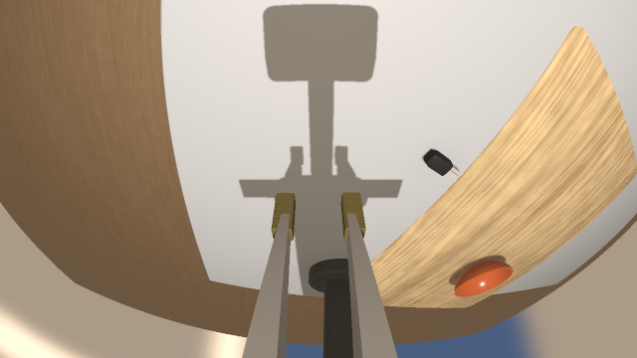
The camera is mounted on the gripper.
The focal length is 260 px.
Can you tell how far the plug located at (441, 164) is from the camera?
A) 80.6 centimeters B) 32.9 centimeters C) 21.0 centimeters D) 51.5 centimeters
C)
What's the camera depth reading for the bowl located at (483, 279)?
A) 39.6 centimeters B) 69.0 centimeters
A)
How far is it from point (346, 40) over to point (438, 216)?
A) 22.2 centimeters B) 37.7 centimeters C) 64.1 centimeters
A)
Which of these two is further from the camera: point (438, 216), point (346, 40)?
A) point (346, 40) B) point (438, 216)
B)
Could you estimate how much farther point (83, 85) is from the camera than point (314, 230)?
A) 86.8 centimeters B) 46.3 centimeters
B)
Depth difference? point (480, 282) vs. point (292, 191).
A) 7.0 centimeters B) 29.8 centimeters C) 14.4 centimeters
C)
